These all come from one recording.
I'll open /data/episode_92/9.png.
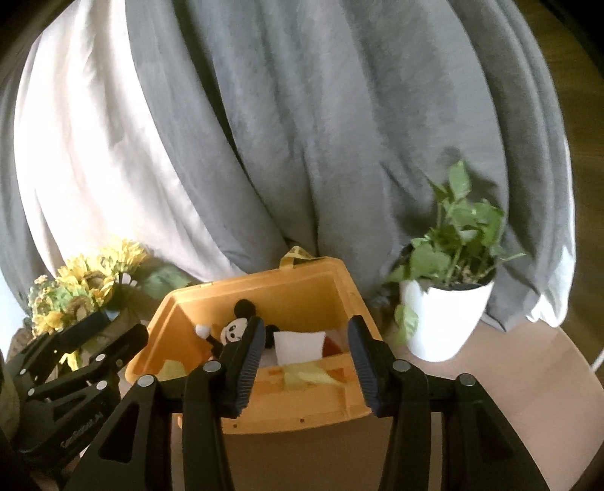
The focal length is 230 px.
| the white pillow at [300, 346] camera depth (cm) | 27.8 |
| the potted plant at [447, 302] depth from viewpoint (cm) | 22.4 |
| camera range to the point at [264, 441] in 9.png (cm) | 23.5 |
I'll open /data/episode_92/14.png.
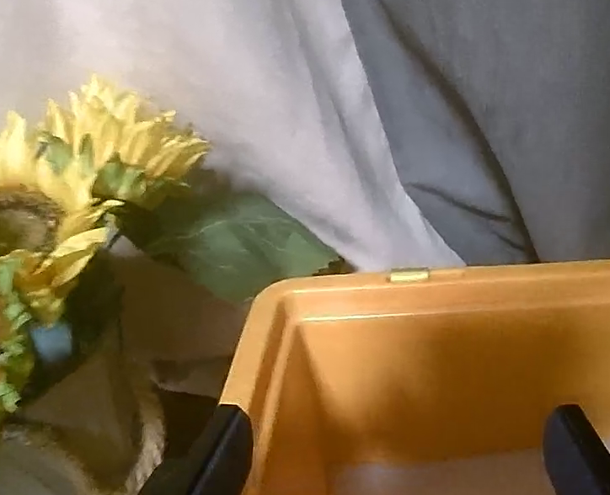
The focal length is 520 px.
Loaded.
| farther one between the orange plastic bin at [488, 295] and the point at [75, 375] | orange plastic bin at [488, 295] |
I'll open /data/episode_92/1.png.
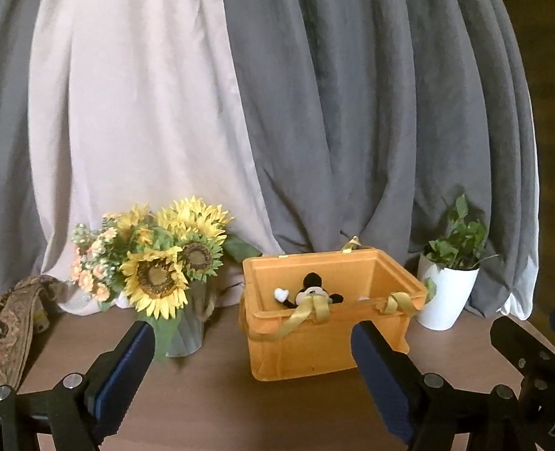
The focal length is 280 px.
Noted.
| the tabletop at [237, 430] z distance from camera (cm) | 31.0 |
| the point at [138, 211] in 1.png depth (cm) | 40.9 |
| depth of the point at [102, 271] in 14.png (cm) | 24.4 |
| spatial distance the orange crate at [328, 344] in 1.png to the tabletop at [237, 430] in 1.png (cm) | 19.0 |
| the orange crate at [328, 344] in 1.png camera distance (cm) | 40.3 |
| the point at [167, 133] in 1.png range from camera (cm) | 48.2 |
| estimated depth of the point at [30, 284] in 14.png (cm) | 15.4 |
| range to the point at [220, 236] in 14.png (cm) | 27.3 |
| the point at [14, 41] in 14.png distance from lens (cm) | 27.2 |
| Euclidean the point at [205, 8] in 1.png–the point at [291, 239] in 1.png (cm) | 55.0 |
